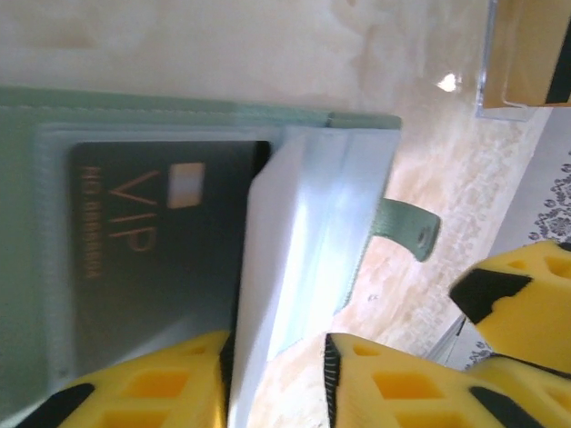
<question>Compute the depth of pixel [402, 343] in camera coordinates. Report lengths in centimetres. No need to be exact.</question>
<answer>37 cm</answer>
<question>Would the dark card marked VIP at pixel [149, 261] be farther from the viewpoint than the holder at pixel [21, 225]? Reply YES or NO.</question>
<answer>YES</answer>
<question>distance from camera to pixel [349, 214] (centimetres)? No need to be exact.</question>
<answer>15 cm</answer>
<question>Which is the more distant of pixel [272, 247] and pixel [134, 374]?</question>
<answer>Pixel [272, 247]</answer>
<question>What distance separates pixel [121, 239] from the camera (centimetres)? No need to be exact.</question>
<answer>8 cm</answer>
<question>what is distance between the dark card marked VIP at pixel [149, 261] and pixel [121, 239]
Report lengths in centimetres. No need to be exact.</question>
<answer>1 cm</answer>
